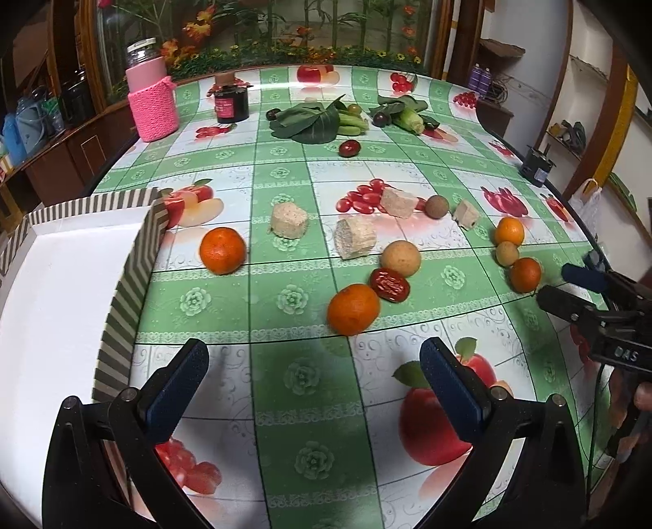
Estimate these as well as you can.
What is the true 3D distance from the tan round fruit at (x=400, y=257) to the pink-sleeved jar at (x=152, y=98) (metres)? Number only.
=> 0.416
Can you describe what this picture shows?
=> A black gripper reaches over a table with a green and white fruit-print tablecloth, where oranges, other small fruits, pale cubes and green vegetables are spread out near a striped box.
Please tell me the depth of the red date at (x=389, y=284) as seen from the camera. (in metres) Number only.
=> 0.156
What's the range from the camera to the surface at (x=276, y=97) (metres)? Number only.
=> 0.424
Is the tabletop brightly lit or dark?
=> Brightly lit
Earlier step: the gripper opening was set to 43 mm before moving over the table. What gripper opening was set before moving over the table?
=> The gripper opening was set to 43 mm.
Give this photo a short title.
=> Fruit and Greens on a Checked Tablecloth
